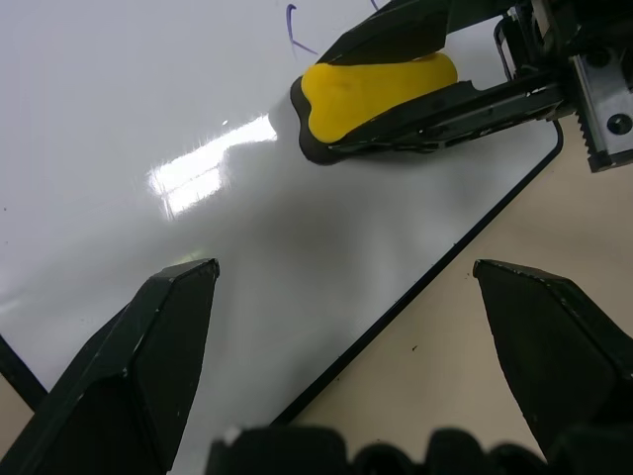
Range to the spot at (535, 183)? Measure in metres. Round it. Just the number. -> 0.22
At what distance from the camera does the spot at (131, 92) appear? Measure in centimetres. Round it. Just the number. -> 13
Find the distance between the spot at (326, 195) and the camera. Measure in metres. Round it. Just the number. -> 0.16
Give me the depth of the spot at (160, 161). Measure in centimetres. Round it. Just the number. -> 13
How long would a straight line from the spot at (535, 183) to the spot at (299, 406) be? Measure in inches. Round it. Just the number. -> 7
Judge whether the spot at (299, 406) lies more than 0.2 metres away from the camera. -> no
